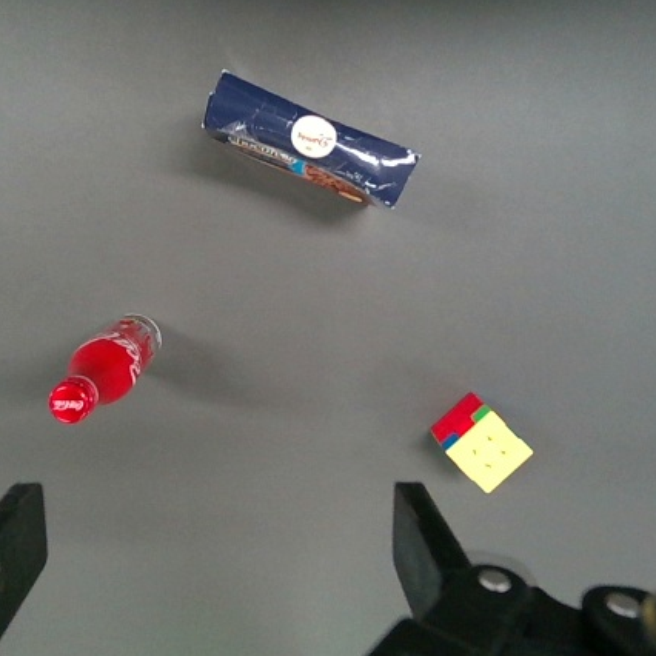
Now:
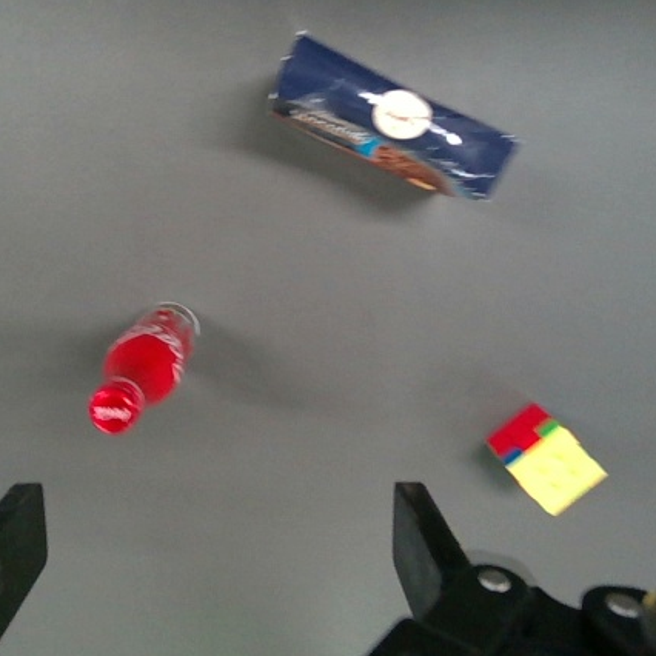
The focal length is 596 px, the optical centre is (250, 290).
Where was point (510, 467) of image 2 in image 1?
[448, 450]
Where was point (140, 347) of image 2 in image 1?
[99, 350]
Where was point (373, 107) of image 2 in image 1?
[290, 131]
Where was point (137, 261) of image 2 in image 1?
[103, 277]
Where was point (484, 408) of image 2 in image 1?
[426, 399]
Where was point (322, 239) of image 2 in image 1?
[268, 250]
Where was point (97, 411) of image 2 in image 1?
[56, 404]
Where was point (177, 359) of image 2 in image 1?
[134, 361]
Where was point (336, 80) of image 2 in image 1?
[255, 110]
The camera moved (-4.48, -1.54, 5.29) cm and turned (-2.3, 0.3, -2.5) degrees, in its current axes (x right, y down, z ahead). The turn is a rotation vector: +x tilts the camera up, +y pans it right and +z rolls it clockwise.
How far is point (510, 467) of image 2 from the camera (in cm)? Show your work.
Match in image 1: (448, 450)
Lens distortion: small
Corrected for the turn = (448, 450) rotated by (2.3, -0.3, 2.5) degrees = (436, 433)
Shift in x = 436 - 510 = -74 px
Pixels from centre = 436 - 250 = 186 px
Depth = (focal length * move right - pixels from centre * move ahead) / shift = (596 * (-4.48) - 186 * 5.29) / (-74) = (-2670.08 - 983.94) / (-74) = -3654.02 / (-74) = 49.4 cm
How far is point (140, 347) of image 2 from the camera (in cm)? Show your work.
Match in image 1: (99, 350)
Lens distortion: small
Corrected for the turn = (99, 350) rotated by (2.3, -0.3, 2.5) degrees = (94, 319)
Shift in x = 94 - 140 = -46 px
Pixels from centre = 94 - 250 = -156 px
Depth = (focal length * move right - pixels from centre * move ahead) / shift = (596 * (-4.48) - (-156) * 5.29) / (-46) = (-2670.08 - (-825.24)) / (-46) = -1844.84 / (-46) = 40.1 cm
